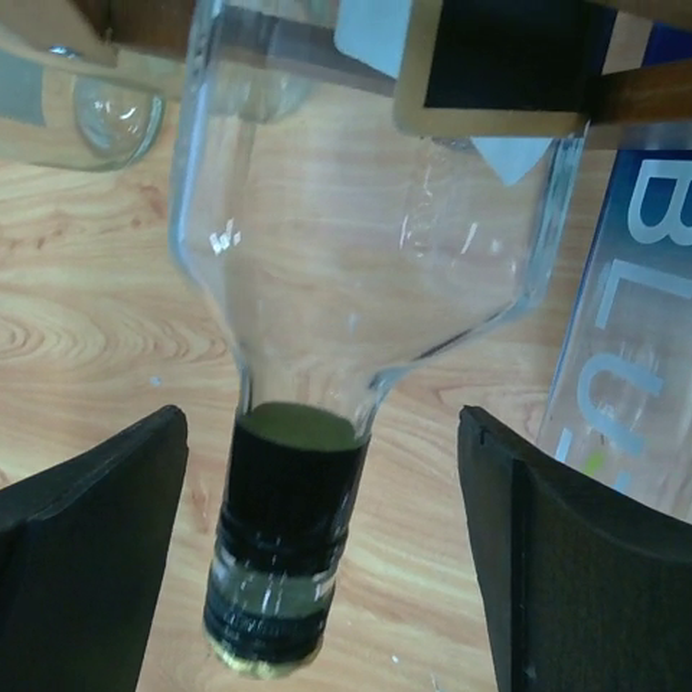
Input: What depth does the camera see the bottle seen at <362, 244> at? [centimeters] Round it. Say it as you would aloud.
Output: Ten centimetres.
